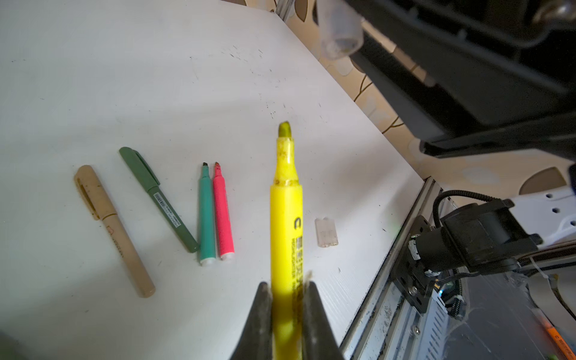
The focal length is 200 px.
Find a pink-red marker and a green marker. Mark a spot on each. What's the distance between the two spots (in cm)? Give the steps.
Pink-red marker: at (223, 216), depth ~ 23.5 cm
Green marker: at (136, 164), depth ~ 22.3 cm
Offset across the image ~ 10.8 cm
Depth offset = 23.5 - 22.3 = 1.2 cm
Distance = sqrt(offset across the image**2 + depth offset**2) = sqrt(10.8**2 + 1.2**2) = 10.9 cm
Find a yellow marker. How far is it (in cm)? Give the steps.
Location: (286, 189)
Edges: (270, 241), (302, 240)
Size in the image = sqrt((302 - 270)**2 + (241 - 240)**2) = 32 px
Real size ~ 1.2 cm
Distance from the camera = focal length * real size / size in the image = 200 * 1.2 / 32 = 7.5 cm
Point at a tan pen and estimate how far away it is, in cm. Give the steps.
Location: (93, 193)
Edges: (79, 168), (150, 296)
Size in the image = sqrt((150 - 79)**2 + (296 - 168)**2) = 146 px
Real size ~ 13.5 cm
Distance from the camera = focal length * real size / size in the image = 200 * 13.5 / 146 = 18.5 cm
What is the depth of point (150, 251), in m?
0.197
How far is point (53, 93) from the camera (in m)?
0.229
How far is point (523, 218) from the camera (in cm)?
26.3
